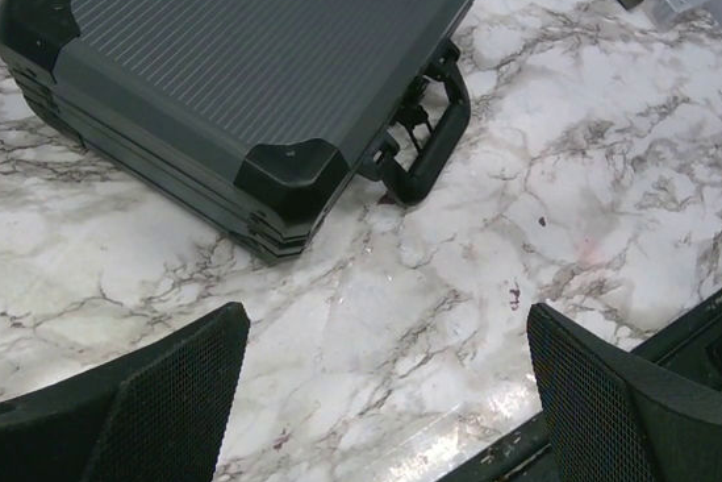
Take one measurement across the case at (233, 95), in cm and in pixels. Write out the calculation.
Physical size ~ 32.6 cm
Edge pixels: (24, 95), (468, 95)
Apparent size = 468 - 24 = 444 px
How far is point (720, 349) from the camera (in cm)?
49.2
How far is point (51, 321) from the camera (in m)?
0.315
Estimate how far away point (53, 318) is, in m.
0.316
